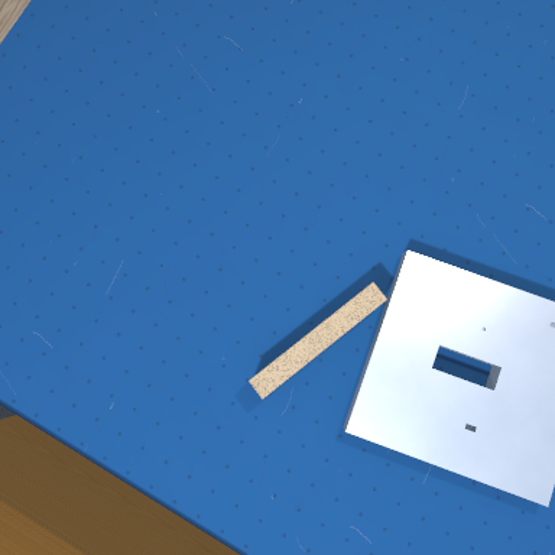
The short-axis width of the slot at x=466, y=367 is 0.025 meters.
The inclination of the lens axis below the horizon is 82 deg.
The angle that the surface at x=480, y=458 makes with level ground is 0 deg.
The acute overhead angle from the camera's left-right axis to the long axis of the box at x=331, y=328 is 38 deg.
